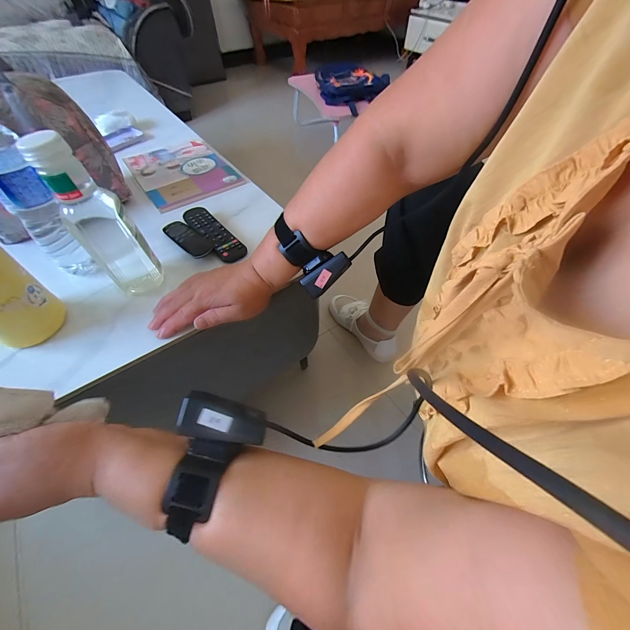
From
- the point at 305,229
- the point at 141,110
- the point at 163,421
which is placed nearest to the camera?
the point at 305,229

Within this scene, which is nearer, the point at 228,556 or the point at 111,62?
the point at 228,556

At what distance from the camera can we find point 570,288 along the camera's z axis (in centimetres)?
16.8

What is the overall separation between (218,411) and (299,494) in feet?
0.29

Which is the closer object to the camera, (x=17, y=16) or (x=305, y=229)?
(x=305, y=229)

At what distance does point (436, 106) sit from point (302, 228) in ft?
0.57

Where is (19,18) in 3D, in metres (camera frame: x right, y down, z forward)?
(-1.683, -1.688, 1.691)

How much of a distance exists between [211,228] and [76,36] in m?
1.87

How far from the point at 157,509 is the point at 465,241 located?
0.31 meters

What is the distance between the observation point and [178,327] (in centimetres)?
38.3

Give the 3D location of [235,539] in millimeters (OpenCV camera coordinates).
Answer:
(-54, 153, 203)

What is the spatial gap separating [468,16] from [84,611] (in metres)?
1.19

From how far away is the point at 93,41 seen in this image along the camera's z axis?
1483mm

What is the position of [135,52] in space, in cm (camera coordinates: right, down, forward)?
(-104.7, -153.7, 173.7)

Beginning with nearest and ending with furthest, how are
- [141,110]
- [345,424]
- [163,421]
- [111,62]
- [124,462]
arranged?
[124,462] → [345,424] → [163,421] → [141,110] → [111,62]

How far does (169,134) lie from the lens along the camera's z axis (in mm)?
794

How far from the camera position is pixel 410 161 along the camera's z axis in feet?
0.96

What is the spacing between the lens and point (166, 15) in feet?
5.43

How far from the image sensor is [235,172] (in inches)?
25.46

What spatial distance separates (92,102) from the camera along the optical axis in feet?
3.87

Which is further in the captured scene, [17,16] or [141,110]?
[17,16]

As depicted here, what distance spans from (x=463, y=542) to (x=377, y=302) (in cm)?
61.2

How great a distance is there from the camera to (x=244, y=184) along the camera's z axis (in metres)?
0.62
